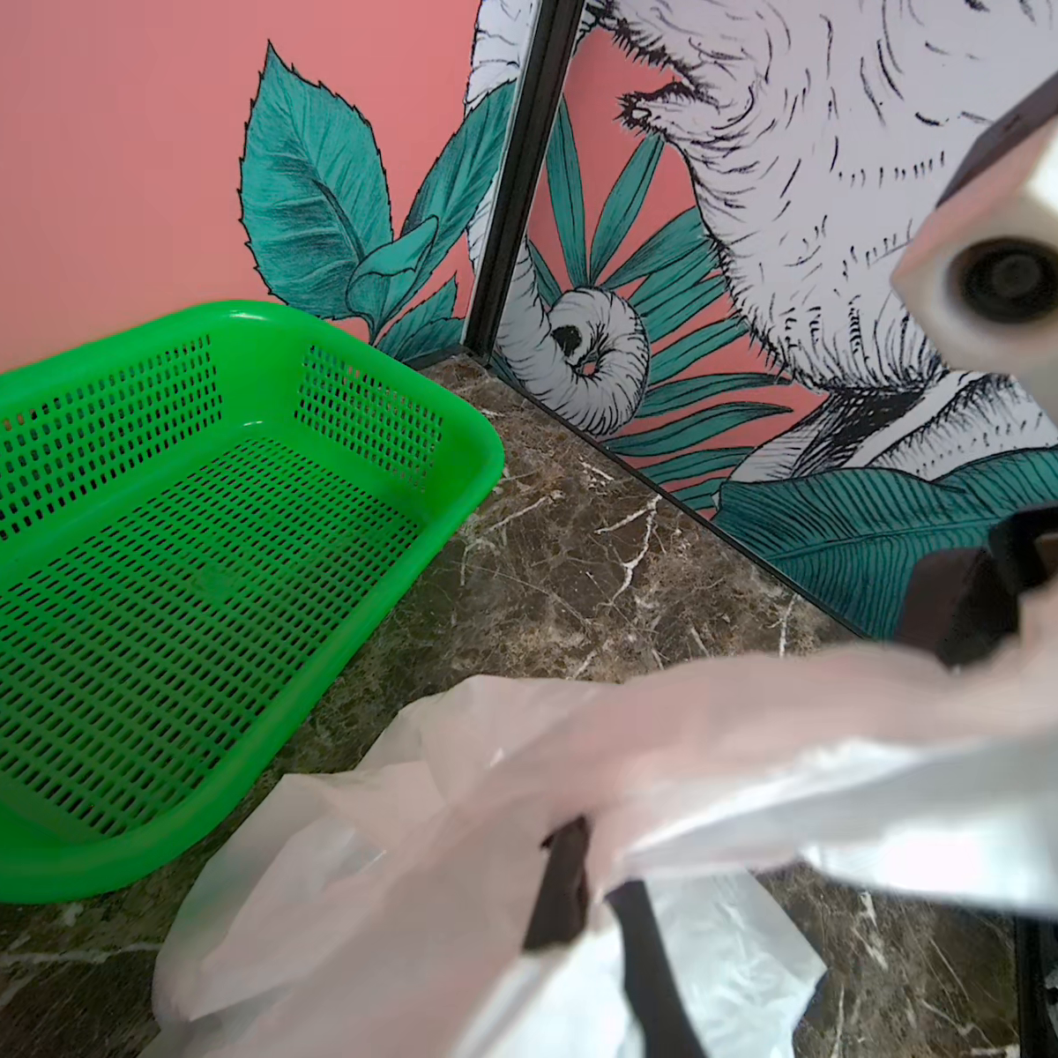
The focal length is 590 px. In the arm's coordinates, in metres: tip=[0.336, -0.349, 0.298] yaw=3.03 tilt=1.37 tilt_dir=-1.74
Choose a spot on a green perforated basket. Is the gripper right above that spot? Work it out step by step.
Green perforated basket: at (115, 586)
Where the gripper would land: below the image
Offset right in the image ≈ -0.235 m
Offset up in the image ≈ 0.229 m
Image right, in the arm's axes = (cos(yaw), sin(yaw)) = (cos(3.03), sin(3.03)) = (-0.994, 0.111)
Image up, in the arm's axes = (-sin(yaw), cos(yaw)) = (-0.111, -0.994)
Move = offset right × image right + offset up × image up = -0.235 × (-0.994, 0.111) + 0.229 × (-0.111, -0.994) = (0.208, -0.254) m
Goal = tip + move = (0.336, -0.349) + (0.208, -0.254) = (0.544, -0.603) m
Length of the move = √(0.208² + (-0.254)²) = 0.328 m
Lined up (within 0.02 m)? 0.328 ≥ 0.02, so no
